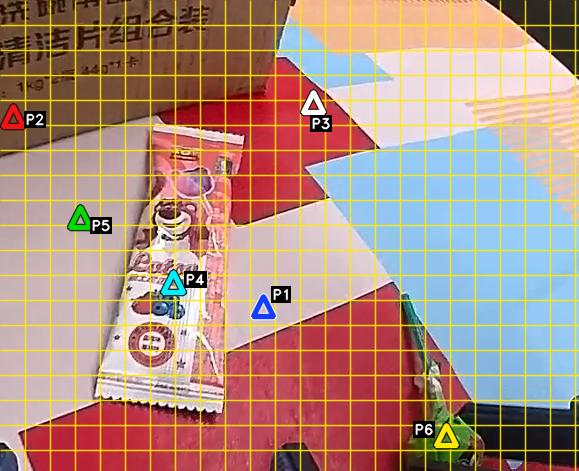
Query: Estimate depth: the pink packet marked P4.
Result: Approx. 176 mm
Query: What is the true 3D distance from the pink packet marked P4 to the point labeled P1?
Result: Approx. 35 mm
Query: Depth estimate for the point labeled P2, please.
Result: Approx. 192 mm
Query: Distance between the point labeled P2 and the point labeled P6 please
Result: Approx. 195 mm
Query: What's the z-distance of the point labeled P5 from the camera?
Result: Approx. 195 mm
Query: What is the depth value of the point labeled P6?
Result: Approx. 155 mm
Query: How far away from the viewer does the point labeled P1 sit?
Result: Approx. 192 mm
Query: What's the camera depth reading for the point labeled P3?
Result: Approx. 283 mm
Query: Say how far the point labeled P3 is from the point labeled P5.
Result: Approx. 144 mm
